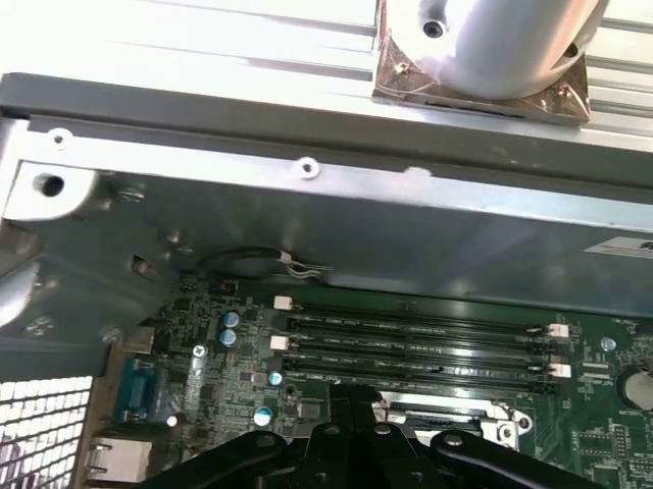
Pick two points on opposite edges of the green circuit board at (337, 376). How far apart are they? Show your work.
True size ≈ 25.6 cm
Opposite edges: (156, 362), (626, 400)
Size in pixels = √((626 - 156)² + (400 - 362)²) = 472 px
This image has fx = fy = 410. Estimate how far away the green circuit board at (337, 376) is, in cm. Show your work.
Depth = focal length · true size / size in pixels = 410 · 25.6 / 472 = 22.2 cm
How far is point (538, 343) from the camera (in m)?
0.220
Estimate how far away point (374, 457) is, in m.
0.100
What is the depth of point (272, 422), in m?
0.203
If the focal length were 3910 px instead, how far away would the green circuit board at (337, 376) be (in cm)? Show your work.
Depth = focal length · true size / size in pixels = 3910 · 25.6 / 472 = 212.1 cm
